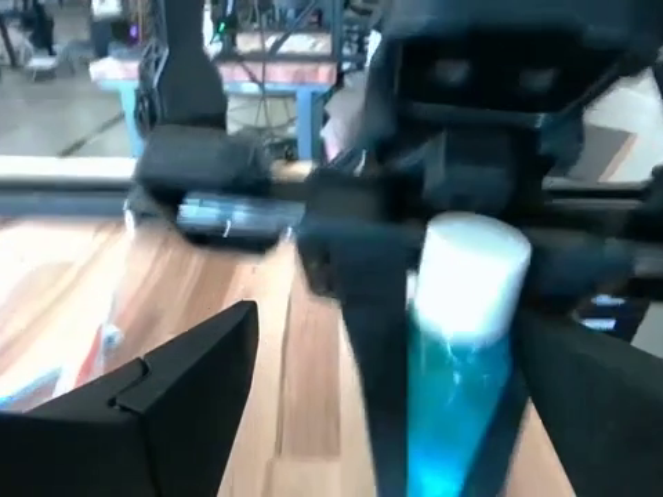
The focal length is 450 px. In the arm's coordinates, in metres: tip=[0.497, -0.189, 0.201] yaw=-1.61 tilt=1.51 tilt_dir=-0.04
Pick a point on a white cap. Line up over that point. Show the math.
White cap: at (471, 280)
Spot straight below the gripper: (386, 330)
Gap right in the picture ≈ 0.015 m
Gap up in the picture ≈ -0.007 m (as if seen from straight overhead; perspective puts the point's pixel above the landing spot)
Picture right, in the arm's axes = (cos(yaw), sin(yaw)) = (cos(-1.61), sin(-1.61)) = (-0.039, -0.999)
Picture up, in the arm's axes = (-sin(yaw), cos(yaw)) = (0.999, -0.039)
Move = gap right × picture right + gap up × picture up = 0.015 × (-0.039, -0.999) + (-0.007) × (0.999, -0.039) = (-0.008, -0.015) m
New position = tip + move = (0.497, -0.189) + (-0.008, -0.015) = (0.489, -0.204) m
Length of the move = √((-0.008)² + (-0.015)²) = 0.017 m
Lined up before the move (within 0.02 m)? 0.017 < 0.02, so yes
